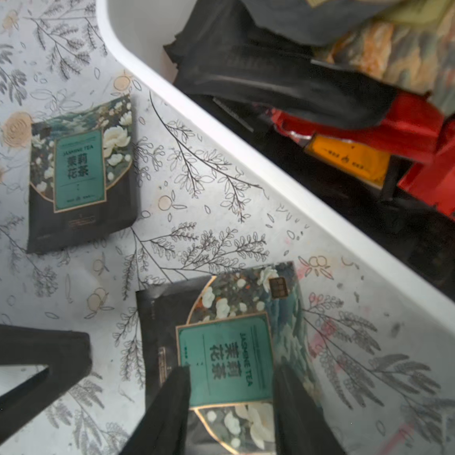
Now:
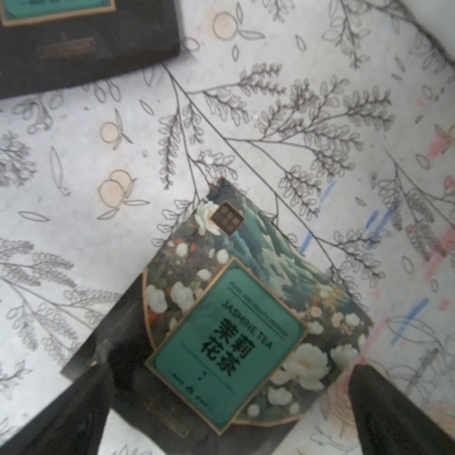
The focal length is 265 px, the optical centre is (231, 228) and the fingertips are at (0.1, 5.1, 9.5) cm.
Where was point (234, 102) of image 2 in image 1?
[167, 245]
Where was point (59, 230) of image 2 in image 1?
[63, 324]
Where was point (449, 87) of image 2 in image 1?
[306, 231]
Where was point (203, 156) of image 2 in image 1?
[147, 279]
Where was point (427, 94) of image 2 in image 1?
[291, 236]
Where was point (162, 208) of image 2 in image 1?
[120, 312]
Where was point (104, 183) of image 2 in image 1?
[91, 296]
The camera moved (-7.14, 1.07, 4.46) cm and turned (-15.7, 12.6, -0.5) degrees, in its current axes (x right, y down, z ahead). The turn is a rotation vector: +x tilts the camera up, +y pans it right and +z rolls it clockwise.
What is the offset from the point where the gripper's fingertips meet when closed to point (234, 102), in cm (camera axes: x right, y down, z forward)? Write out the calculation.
In image 1: (167, 245)
Lens distortion: small
With the camera's turn undone = (167, 245) rotated by (15.7, -12.6, 0.5) degrees = (98, 169)
Shift in x = 98 - 234 = -136 px
Pixels from centre = 98 - 231 = -133 px
Depth = (focal length * move right - pixels from centre * move ahead) / shift = (265 * (-7.14) - (-133) * 4.46) / (-136) = (-1892.1 - (-593.18)) / (-136) = -1298.92 / (-136) = 9.6 cm
Right of the camera ≈ 0.1 cm
Down from the camera ≈ -4.3 cm
From the fingertips = (right, down, depth) - fingertips = (0.1, -4.3, 9.6) - (0.1, 5.1, 9.5) = (0.0, -9.4, 0.1) cm
Would closing now pinch that exact spot? no
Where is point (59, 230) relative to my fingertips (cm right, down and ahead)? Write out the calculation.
In image 1: (63, 324)
Lens distortion: small
With the camera's turn undone = (63, 324) rotated by (15.7, -12.6, 0.5) degrees = (-19, 255)
Shift in x = -19 - 59 = -78 px
Pixels from centre = -19 - 231 = -250 px
Depth = (focal length * move right - pixels from centre * move ahead) / shift = (265 * (-7.14) - (-250) * 4.46) / (-78) = (-1892.1 - (-1115)) / (-78) = -777.1 / (-78) = 10.0 cm
Right of the camera = (x - centre x) * depth / focal length = (59 - 231) * 10.0 / 265 = -6.5 cm
Down from the camera = (y - centre y) * depth / focal length = (230 - 228) * 10.0 / 265 = 0.1 cm
From the fingertips = (right, down, depth) - fingertips = (-6.5, 0.1, 10.0) - (0.1, 5.1, 9.5) = (-6.6, -5.0, 0.5) cm
Would closing now pinch that exact spot? no
